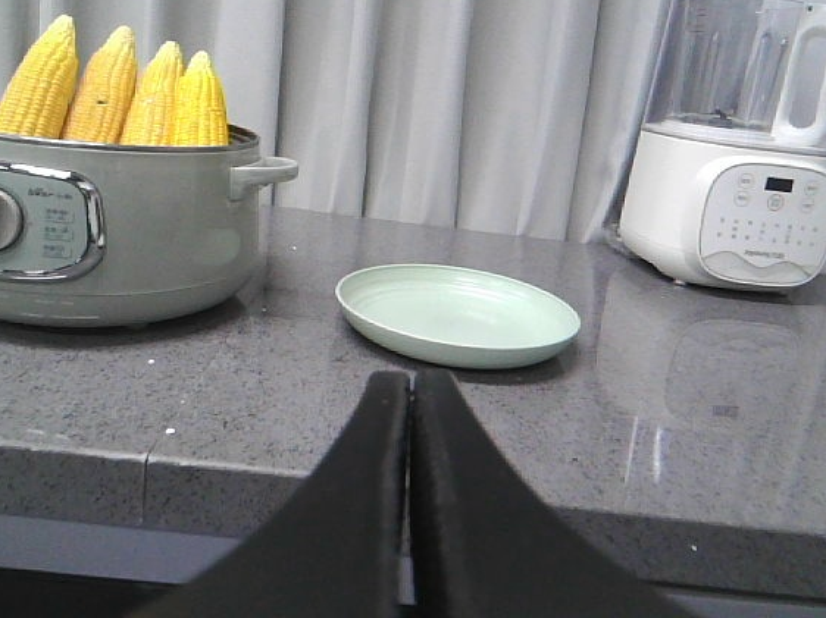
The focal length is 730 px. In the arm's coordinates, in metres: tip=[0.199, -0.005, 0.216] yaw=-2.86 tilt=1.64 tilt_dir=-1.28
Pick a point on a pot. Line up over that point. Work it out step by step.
Pot: pixel (69, 232)
Spot straight below the gripper: below the image
Error right in the image ~ -0.202 m
Error up in the image ~ 0.337 m
Image right, in the arm's axes = (cos(yaw), sin(yaw)) = (cos(-2.86), sin(-2.86)) = (-0.961, -0.278)
Image up, in the arm's axes = (-sin(yaw), cos(yaw)) = (0.278, -0.961)
Move = error right * image right + error up * image up = -0.202 * (-0.961, -0.278) + 0.337 * (0.278, -0.961) = (0.288, -0.268) m
New position = tip + move = (0.199, -0.005) + (0.288, -0.268) = (0.487, -0.273) m
Length of the move = sqrt(0.288**2 + (-0.268)**2) = 0.393 m
Lined up to begin with (within 0.02 m)? 0.393 >= 0.02, so no
